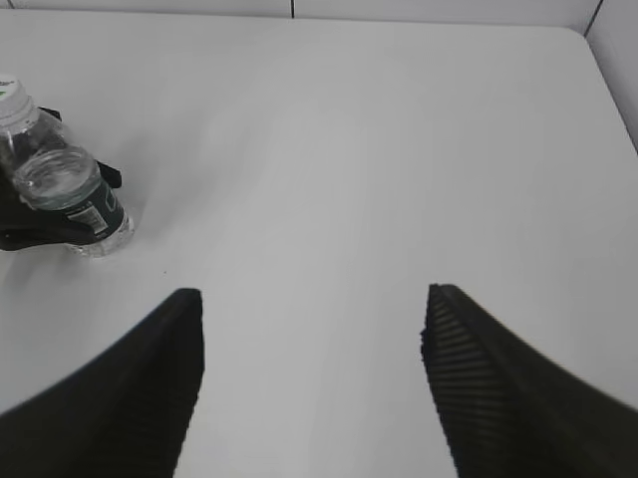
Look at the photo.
Operator: Is the claw right of the white cap at (16, 104)?
Robot: Yes.
Operator: Is the bottle right or left of the gripper's fingertips from this viewpoint?
Robot: left
